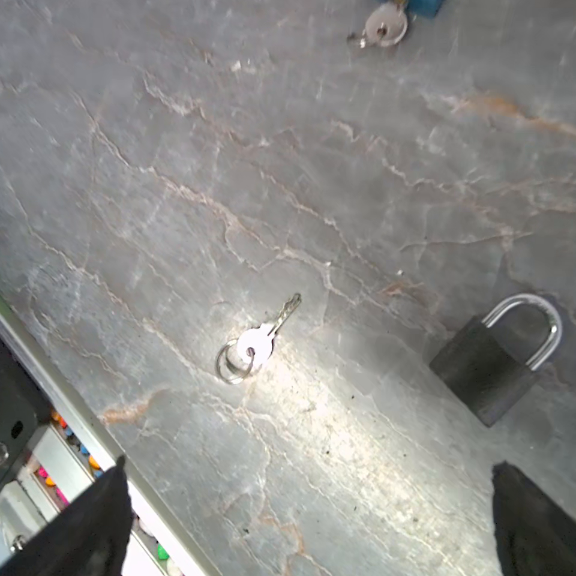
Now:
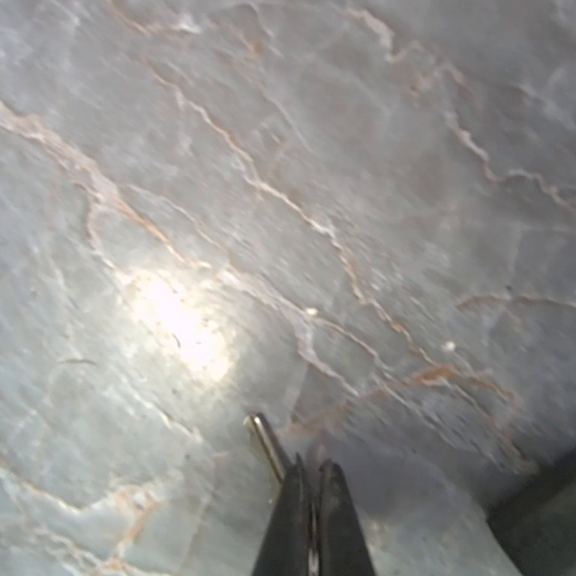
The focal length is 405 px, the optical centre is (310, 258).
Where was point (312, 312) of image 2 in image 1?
[328, 264]
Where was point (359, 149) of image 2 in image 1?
[343, 182]
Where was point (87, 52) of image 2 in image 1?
[223, 162]
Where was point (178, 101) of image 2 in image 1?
[261, 176]
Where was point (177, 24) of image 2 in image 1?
[259, 143]
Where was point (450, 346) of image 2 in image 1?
[400, 272]
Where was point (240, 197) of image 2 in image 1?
[290, 213]
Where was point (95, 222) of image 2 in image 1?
[228, 235]
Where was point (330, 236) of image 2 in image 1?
[333, 225]
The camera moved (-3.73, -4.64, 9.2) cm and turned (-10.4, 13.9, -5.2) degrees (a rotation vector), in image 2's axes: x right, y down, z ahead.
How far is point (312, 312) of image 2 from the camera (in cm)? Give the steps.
In image 1: (328, 264)
Lens distortion: small
Corrected for the turn = (328, 264) rotated by (10.4, -13.9, 5.2) degrees = (231, 186)
Disparity in y = 186 - 312 = -126 px
Pixels from centre = 186 - 258 = -72 px
Depth = (focal length · move down - pixels from centre · move ahead) / disparity = (405 · (-4.64) - (-72) · 9.2) / (-126) = (-1879.2 - (-662.4)) / (-126) = -1216.8 / (-126) = 9.7 cm
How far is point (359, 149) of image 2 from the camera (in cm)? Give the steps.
In image 1: (343, 182)
Lens distortion: small, but non-square pixels can throw off triangulation
Depth ≈ 9.3 cm
